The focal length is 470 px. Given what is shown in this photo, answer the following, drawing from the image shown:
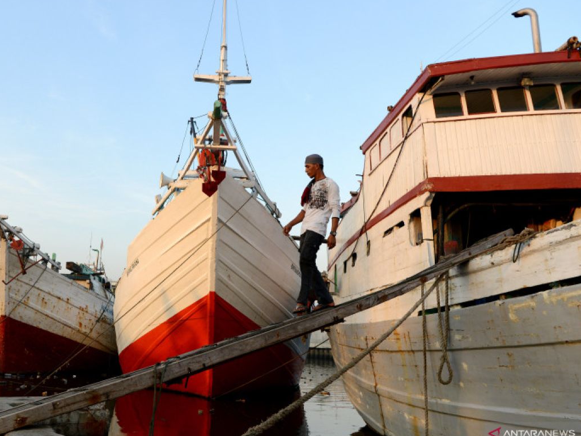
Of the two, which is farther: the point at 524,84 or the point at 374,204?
the point at 374,204

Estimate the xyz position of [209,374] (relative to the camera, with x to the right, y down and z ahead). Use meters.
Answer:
(-1.59, 3.06, 9.17)

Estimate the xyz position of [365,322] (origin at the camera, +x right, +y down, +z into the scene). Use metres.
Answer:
(1.14, 1.59, 7.19)

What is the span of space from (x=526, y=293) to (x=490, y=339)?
538 millimetres

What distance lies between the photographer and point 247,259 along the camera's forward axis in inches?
396

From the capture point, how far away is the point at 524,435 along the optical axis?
4047 mm

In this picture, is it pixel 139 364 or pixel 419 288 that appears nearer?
pixel 419 288

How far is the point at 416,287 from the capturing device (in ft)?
16.8

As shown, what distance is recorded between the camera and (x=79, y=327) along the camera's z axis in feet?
54.3

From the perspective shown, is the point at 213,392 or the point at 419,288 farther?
the point at 213,392

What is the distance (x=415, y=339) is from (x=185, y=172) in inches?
306

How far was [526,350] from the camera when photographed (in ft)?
13.1

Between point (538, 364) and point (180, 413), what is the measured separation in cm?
671

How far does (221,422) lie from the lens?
7.96 meters

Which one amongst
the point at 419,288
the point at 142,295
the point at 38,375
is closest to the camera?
the point at 419,288

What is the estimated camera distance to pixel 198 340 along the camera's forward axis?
31.0ft

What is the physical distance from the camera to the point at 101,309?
718 inches

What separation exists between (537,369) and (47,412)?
13.6 feet

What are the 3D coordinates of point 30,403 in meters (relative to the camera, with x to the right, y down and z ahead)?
(-2.35, 1.67, 4.20)

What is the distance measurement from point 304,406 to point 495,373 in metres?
7.28

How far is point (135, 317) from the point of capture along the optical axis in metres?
11.1

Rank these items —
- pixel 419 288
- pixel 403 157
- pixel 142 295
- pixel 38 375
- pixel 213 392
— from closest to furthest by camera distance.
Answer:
pixel 419 288 < pixel 403 157 < pixel 213 392 < pixel 142 295 < pixel 38 375

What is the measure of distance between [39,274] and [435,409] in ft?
47.2
